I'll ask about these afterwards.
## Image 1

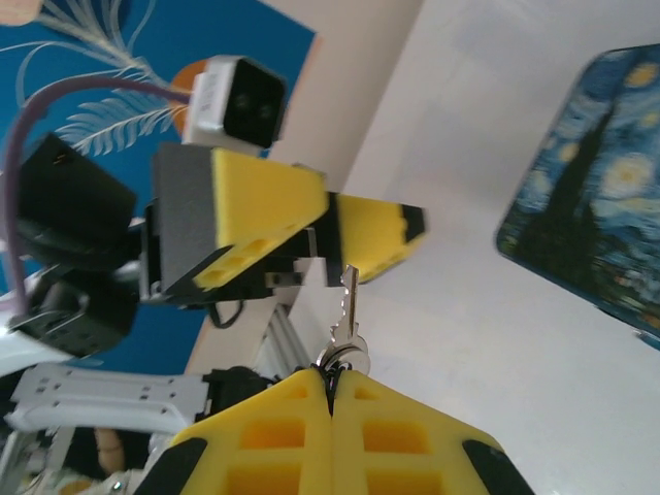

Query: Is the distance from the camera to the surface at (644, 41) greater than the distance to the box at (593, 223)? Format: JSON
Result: {"answer": true}
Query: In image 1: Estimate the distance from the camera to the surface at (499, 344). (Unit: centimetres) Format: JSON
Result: {"answer_cm": 31.7}
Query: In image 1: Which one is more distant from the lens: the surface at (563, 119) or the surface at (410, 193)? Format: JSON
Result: {"answer": "surface at (410, 193)"}
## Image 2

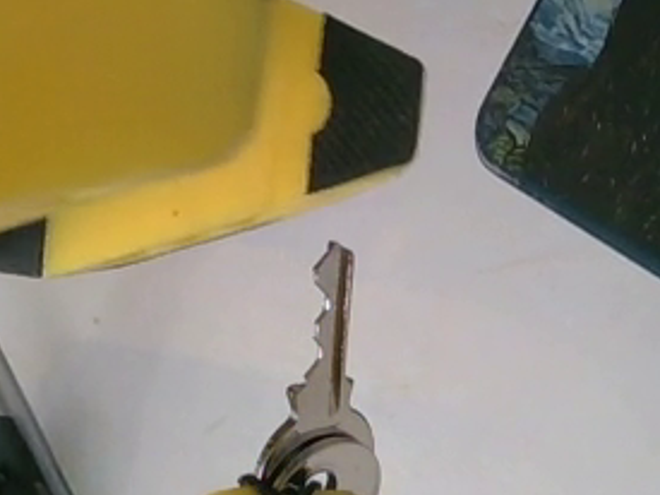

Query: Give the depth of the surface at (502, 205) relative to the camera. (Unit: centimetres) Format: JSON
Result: {"answer_cm": 32.1}
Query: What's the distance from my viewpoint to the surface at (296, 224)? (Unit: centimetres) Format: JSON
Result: {"answer_cm": 40.5}
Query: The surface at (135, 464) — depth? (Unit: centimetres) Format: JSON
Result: {"answer_cm": 45.9}
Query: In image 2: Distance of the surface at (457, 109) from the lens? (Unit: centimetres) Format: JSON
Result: {"answer_cm": 34.7}
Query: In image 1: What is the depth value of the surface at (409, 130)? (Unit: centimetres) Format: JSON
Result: {"answer_cm": 56.6}
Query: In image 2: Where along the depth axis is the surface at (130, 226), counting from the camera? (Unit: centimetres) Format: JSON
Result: {"answer_cm": 13.7}
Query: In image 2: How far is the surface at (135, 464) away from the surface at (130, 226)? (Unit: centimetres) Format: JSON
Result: {"answer_cm": 34.5}
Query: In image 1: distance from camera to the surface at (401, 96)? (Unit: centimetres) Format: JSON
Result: {"answer_cm": 62.1}
